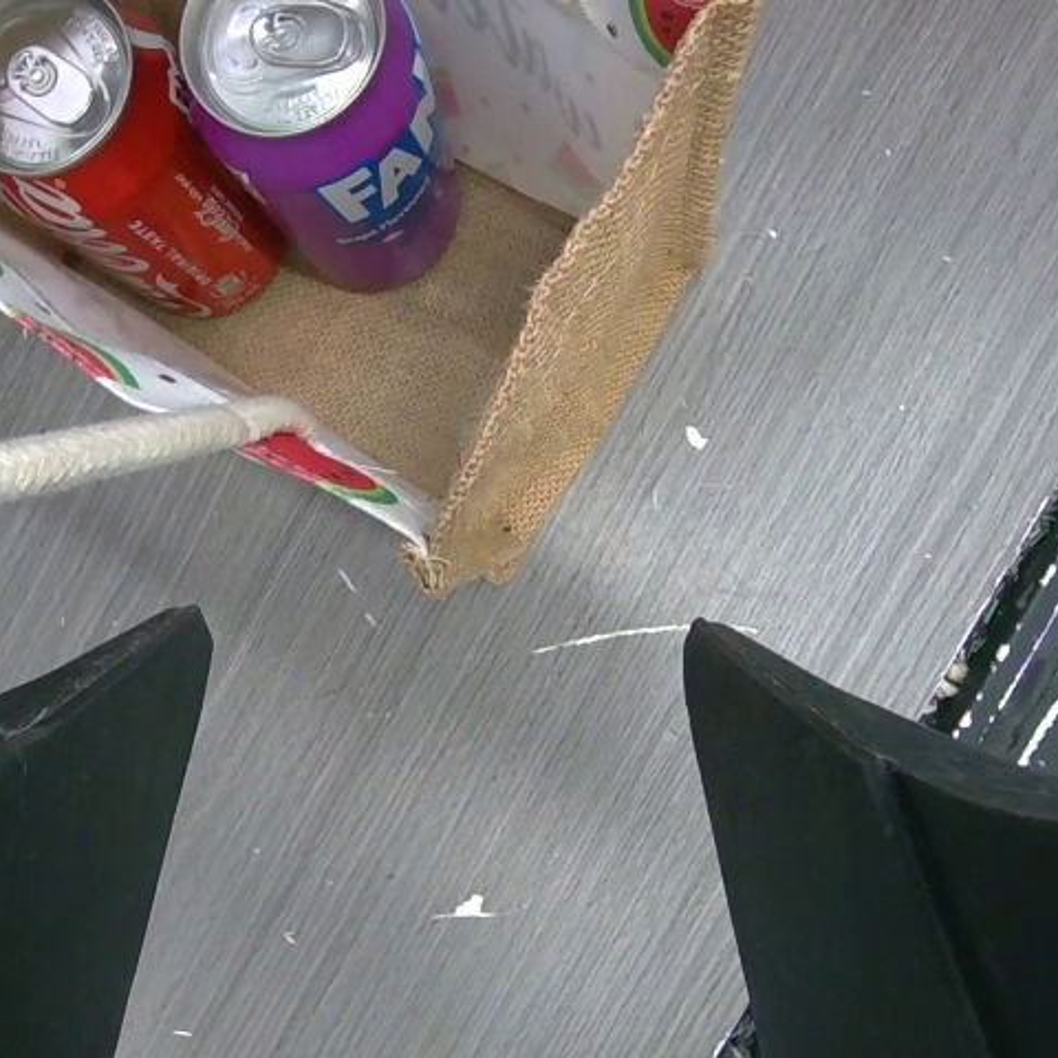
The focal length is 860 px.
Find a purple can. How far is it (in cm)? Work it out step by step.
Pixel: (311, 89)
Endpoints: (223, 161), (434, 108)
Size in the image = √((434 - 223)² + (161 - 108)²) = 218 px
True size ≈ 6.0 cm
Distance from the camera = focal length × true size / size in the image = 860 × 6.0 / 218 = 23.7 cm
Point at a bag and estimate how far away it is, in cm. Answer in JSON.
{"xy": [463, 391], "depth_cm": 31.8}
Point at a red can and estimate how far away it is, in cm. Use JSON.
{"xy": [62, 89], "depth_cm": 22.2}
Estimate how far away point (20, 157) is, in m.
0.22
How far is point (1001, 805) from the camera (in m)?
0.07
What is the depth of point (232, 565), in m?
0.33
